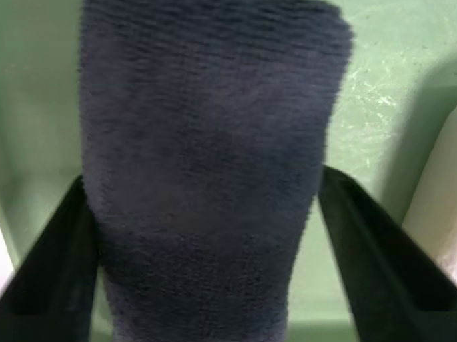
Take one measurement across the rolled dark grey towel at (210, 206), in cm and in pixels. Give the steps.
True span ≈ 5.1 cm
Endpoints: (83, 181), (304, 226)
Span in the image = √((304 - 83)² + (226 - 181)²) = 226 px
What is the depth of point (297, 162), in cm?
8.5
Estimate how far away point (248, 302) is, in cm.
10.1
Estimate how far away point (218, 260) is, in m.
0.09
